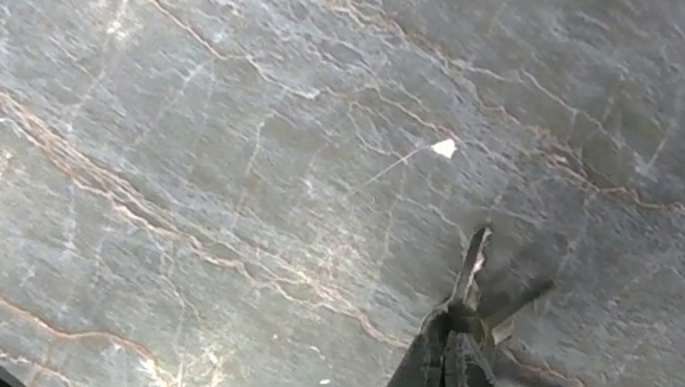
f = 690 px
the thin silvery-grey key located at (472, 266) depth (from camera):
14.9cm.
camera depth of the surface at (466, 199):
14.5cm.
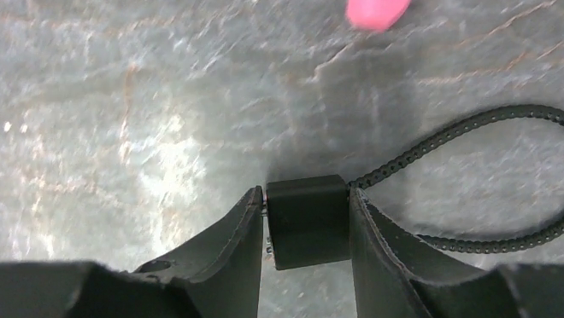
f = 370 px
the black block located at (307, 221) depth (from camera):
14.5cm.
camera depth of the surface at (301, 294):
17.1cm.
